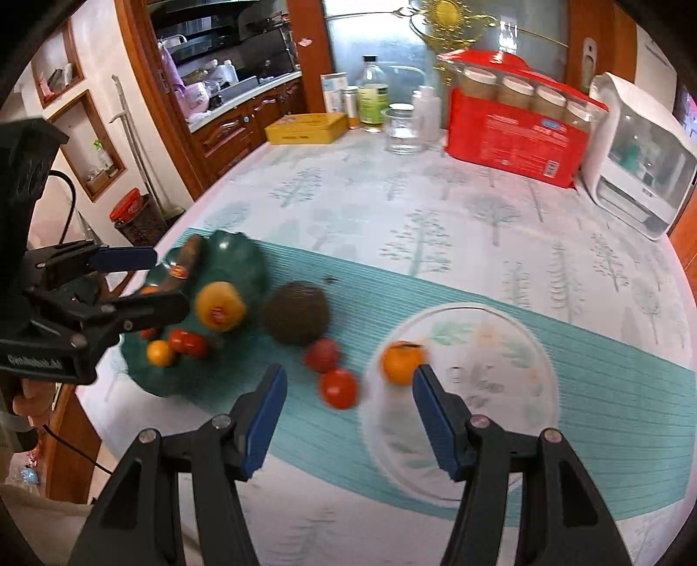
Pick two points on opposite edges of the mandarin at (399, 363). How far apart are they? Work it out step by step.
Real size ≈ 4.0 cm
Edges: (387, 382), (413, 343)
Size in the image = √((413 − 387)² + (382 − 343)²) = 47 px
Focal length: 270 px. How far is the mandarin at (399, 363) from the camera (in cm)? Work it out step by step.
Depth = focal length × real size ÷ size in the image = 270 × 4.0 ÷ 47 = 23.0 cm
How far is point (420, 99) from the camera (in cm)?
42.9
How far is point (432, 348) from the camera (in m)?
0.25
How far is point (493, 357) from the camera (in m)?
0.23
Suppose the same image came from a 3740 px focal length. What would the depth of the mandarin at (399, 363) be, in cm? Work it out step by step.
Depth = focal length × real size ÷ size in the image = 3740 × 4.0 ÷ 47 = 318.3 cm
